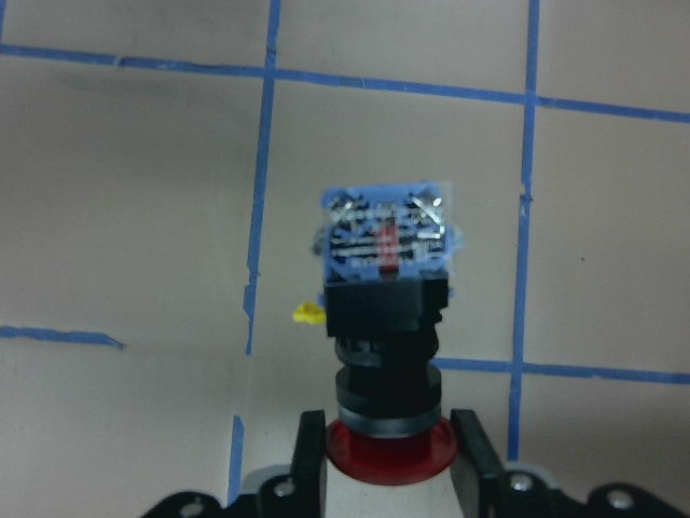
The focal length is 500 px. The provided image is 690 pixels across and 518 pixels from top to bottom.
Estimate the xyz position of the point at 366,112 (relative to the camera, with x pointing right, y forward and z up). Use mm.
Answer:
(15, 451, 131)

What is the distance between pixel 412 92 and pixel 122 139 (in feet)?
0.850

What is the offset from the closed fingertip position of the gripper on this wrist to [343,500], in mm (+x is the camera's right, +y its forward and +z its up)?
(-17, 269, -150)

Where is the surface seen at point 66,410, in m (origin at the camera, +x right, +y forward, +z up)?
(-0.236, 0.413, -0.127)

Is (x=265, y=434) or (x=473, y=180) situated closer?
(x=265, y=434)

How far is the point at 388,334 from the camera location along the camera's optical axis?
0.122m

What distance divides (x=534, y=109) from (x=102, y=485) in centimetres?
50.2

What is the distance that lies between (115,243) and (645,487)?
0.522 metres

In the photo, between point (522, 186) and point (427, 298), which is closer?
point (427, 298)

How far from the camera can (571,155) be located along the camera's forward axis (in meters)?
0.467

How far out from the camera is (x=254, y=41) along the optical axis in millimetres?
445

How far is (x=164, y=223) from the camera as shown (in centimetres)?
42.9

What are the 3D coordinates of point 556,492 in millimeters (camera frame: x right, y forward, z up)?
(47, 113, -53)

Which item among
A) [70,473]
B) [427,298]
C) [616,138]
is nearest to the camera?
[427,298]

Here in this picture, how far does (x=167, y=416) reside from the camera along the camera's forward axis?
420 millimetres

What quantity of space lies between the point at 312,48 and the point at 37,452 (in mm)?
417

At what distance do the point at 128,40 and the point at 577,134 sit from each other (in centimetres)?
41.5

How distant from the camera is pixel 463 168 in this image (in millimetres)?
456

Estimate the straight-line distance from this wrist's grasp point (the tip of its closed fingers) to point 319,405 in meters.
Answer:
0.283

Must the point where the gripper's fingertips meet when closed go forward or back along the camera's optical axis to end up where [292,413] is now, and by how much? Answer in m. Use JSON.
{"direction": "forward", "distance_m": 0.270}

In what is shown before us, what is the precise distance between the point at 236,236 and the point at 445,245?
0.337 m

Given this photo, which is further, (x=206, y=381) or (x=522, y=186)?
(x=522, y=186)

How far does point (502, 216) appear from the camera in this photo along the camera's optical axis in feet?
1.500

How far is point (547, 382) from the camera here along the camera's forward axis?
0.452 m

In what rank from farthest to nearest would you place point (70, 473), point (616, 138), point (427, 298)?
point (616, 138), point (70, 473), point (427, 298)

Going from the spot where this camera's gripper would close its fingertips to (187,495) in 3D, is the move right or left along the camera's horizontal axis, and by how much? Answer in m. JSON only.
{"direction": "left", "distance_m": 0.046}

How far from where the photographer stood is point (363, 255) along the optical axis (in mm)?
120
